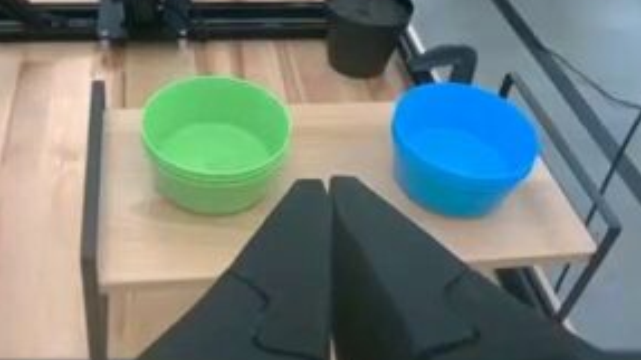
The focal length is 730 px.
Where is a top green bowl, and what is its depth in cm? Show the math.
Location: (213, 117)
Endpoints: (141, 129), (289, 129)
Size in the image = 289 - 141 = 148 px
Real size ~ 12.1 cm
Distance = focal length * real size / size in the image = 730 * 12.1 / 148 = 59.7 cm
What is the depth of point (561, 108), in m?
2.315
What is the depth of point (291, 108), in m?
0.691
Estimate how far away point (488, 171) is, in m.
0.605
